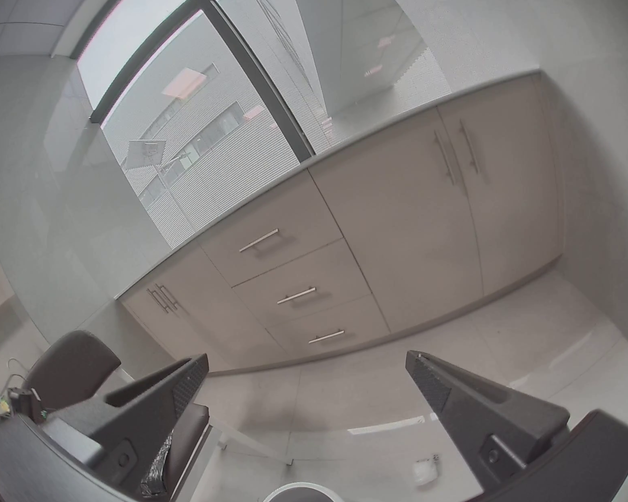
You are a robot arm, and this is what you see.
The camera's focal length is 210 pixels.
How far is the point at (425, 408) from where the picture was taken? 53.5 centimeters
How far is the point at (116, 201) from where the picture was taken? 102.8 centimeters
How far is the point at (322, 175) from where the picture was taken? 52.9 centimeters
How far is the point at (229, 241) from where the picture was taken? 64.1 centimeters
